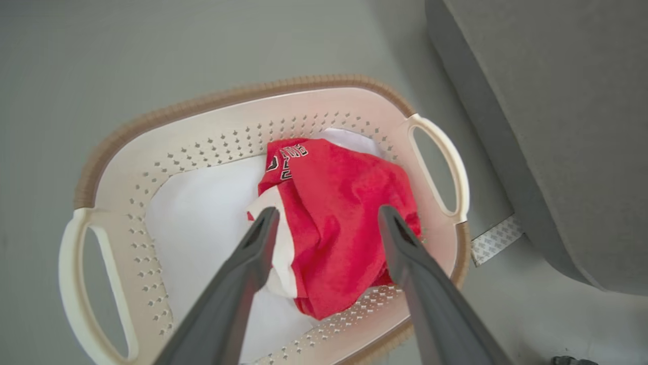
> Compare the red garment at (344, 213) with the grey floor at (152, 46): which one is closer to the camera?
red garment
> The basket at (152, 116) further away than the seat at (557, 127)?
nope
> Which one is farther, camera-wise: the spot at (183, 36) or the spot at (406, 39)?
spot at (406, 39)
> Is the separation between the spot at (325, 325) and the camera under 12 centimetres?
nope
> Quick one: depth of the spot at (551, 113) in centimetres?
28.4
> If you stretched a string from the spot at (551, 113) straight to the red garment at (344, 213), how long would it be in centimetres?
28.6
